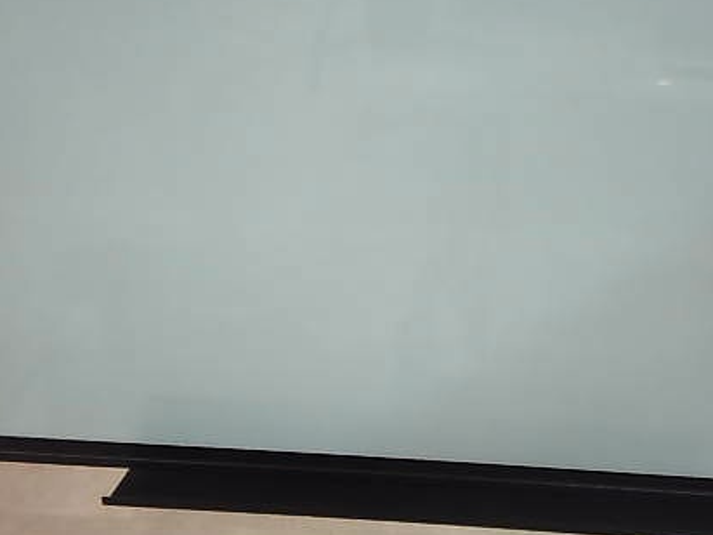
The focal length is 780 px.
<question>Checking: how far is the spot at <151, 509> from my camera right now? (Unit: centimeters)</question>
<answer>59.5 cm</answer>
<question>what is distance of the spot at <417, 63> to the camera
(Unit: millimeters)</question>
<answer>518 mm</answer>
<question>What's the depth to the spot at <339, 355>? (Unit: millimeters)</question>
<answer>615 mm</answer>
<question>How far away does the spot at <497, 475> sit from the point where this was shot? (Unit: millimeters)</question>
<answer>625 mm</answer>
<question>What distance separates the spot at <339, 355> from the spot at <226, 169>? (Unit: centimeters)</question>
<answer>16.6 cm</answer>
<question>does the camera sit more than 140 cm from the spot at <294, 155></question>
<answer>no</answer>
